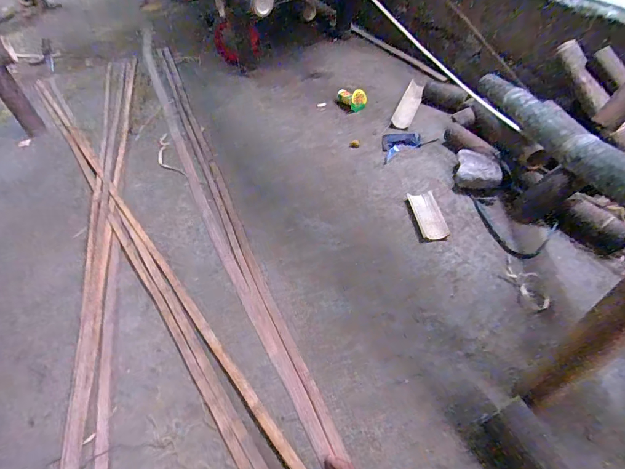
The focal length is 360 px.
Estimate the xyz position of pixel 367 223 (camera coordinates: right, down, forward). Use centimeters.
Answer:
(15.3, -3.2, 100.0)

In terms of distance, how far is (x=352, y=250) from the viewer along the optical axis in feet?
3.034

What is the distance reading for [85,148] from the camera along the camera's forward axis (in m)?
1.236

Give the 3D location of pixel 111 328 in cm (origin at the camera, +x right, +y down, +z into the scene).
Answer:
(-43.5, 20.3, 77.9)

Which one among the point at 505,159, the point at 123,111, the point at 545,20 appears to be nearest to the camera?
the point at 505,159

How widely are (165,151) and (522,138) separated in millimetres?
1073

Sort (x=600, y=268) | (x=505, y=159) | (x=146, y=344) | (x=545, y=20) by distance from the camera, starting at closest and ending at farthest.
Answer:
(x=146, y=344)
(x=600, y=268)
(x=505, y=159)
(x=545, y=20)

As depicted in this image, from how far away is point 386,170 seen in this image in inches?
44.57

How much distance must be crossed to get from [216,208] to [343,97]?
0.654 meters

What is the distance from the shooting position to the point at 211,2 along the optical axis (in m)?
1.465

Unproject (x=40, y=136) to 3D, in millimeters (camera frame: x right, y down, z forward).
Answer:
(-972, -351, 1286)

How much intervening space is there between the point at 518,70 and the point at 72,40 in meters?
2.109

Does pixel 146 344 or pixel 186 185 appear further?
pixel 186 185

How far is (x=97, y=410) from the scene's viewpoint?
667mm

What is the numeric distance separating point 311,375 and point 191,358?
0.807 feet

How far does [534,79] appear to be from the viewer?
3.803 ft

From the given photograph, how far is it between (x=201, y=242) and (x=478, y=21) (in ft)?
3.989

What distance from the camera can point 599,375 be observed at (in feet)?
2.237

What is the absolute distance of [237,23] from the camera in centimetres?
145.3

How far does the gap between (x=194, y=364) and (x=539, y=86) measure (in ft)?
4.197

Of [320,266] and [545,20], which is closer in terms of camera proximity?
[320,266]

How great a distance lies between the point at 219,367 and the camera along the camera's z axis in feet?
2.332
